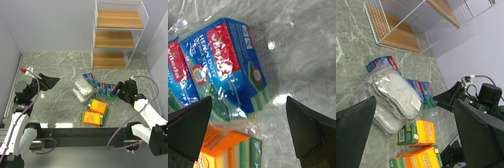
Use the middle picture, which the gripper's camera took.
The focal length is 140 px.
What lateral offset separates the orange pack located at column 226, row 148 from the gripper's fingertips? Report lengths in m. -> Just about 0.036m left.
